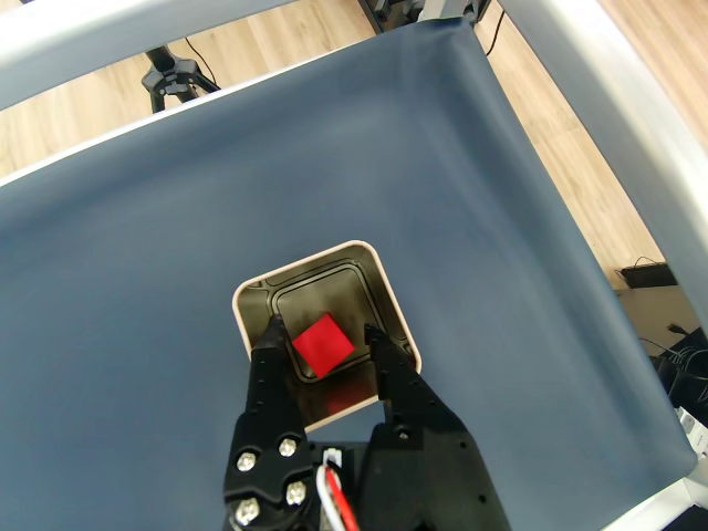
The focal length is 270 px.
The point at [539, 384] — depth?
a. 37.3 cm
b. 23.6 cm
b
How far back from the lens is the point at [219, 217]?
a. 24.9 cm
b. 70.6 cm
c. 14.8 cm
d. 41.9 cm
a
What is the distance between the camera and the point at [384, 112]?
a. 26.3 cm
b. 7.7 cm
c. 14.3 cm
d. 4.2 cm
a
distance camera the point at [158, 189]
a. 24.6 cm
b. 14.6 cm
a
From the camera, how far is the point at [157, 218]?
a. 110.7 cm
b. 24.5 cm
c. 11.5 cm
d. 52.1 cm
b
